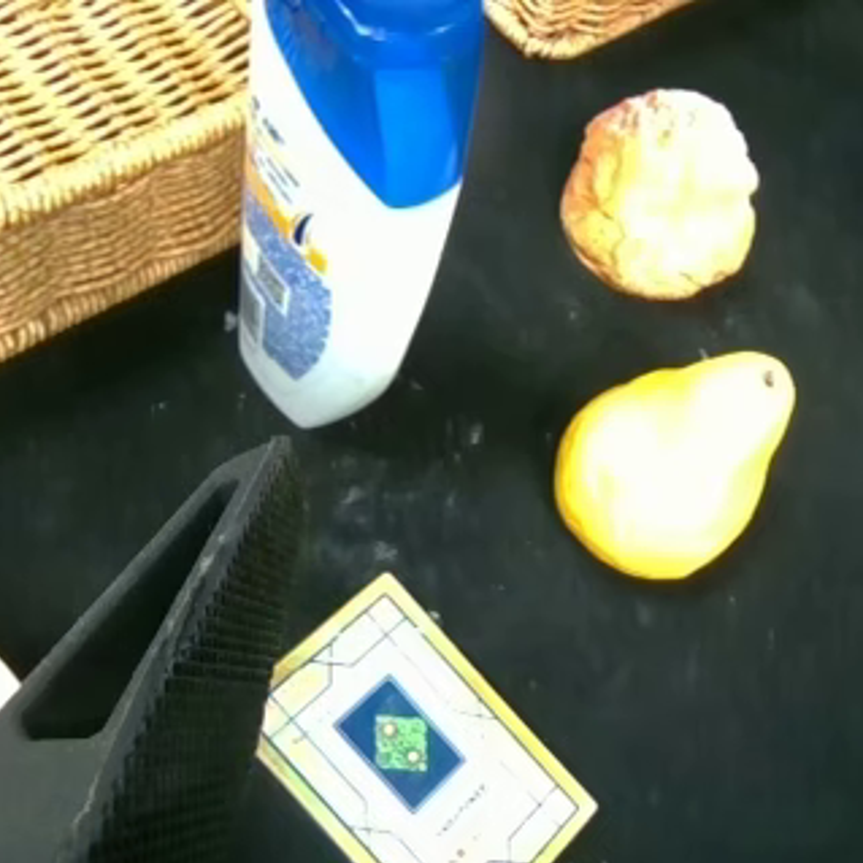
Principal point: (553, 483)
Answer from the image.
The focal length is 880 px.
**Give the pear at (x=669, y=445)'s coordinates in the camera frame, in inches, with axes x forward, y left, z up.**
(10.6, -1.4, 0.5)

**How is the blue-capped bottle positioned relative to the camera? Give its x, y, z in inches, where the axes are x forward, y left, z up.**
(6.0, 1.3, 2.9)

